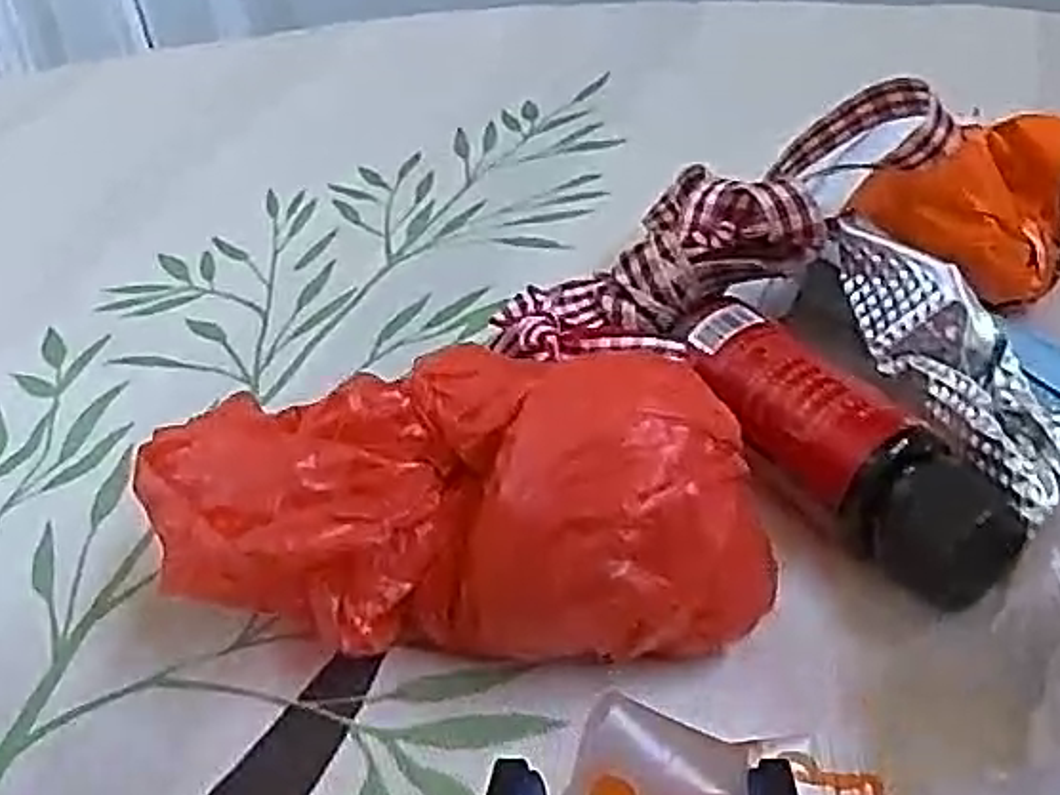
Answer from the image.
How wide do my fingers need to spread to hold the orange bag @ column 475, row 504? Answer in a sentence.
A gripper closing on the orange bag @ column 475, row 504 needs an opening of about 0.045 m.
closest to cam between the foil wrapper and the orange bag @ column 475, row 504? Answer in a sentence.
Of the foil wrapper and the orange bag @ column 475, row 504, the shallower in depth is the orange bag.
